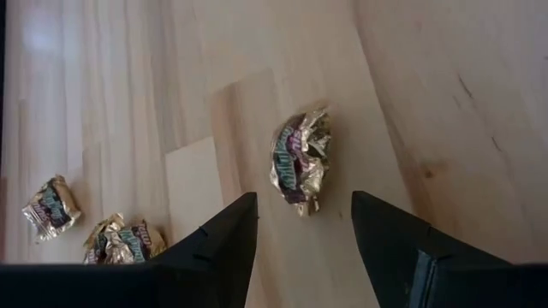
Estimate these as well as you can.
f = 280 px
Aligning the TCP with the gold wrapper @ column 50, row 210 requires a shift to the left.
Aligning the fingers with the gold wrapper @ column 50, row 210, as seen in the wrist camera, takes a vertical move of 5.6 centimetres down.
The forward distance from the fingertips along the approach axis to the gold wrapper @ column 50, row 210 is 8.7 centimetres.
